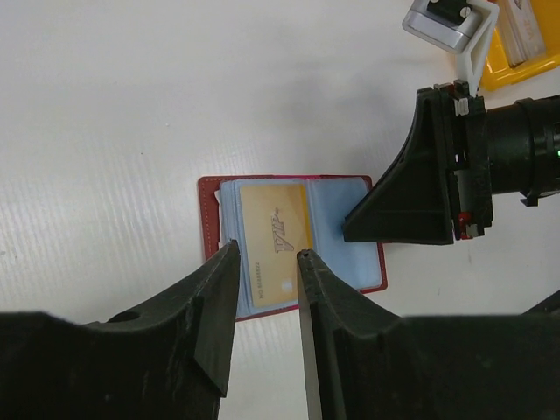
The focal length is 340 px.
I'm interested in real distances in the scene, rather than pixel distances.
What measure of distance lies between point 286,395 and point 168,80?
0.796ft

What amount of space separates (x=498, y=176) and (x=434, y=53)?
0.242m

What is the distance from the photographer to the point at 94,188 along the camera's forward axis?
20.9 centimetres

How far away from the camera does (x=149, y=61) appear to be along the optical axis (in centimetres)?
23.5

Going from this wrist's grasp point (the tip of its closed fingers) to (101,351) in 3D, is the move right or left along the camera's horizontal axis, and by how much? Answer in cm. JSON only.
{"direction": "left", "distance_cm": 1.7}

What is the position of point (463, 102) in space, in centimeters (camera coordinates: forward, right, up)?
(19.1, 10.2, 6.3)

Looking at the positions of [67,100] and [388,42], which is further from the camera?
[388,42]

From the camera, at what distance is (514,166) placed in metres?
0.204

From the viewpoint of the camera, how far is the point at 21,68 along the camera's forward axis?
20.0 cm

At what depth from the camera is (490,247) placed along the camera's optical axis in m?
0.390

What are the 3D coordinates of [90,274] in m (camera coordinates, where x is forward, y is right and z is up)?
(0.203, -0.114, -0.036)

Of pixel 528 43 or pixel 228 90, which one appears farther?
pixel 528 43

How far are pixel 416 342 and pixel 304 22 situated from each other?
12.91 inches

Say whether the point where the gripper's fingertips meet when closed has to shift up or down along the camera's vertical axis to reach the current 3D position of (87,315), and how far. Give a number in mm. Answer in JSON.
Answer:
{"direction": "down", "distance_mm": 41}

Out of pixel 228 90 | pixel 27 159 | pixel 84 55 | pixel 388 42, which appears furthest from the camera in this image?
pixel 388 42

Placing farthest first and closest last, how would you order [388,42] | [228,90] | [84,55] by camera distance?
1. [388,42]
2. [228,90]
3. [84,55]

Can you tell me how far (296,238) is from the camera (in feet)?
0.840

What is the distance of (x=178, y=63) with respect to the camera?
24.5 cm

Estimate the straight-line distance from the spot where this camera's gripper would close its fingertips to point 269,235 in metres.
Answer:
0.098

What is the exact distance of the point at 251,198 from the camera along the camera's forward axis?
0.245 meters

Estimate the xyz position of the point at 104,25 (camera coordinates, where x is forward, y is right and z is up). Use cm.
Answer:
(22.5, -11.8, 12.5)

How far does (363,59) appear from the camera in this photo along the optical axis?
0.332 m

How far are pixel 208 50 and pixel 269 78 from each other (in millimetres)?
52

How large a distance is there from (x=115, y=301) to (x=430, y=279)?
28.0 centimetres

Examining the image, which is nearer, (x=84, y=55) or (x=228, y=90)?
(x=84, y=55)

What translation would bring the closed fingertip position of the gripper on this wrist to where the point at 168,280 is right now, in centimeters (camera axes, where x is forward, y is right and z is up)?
(7.4, -6.8, -2.4)

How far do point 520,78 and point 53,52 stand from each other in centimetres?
44.1
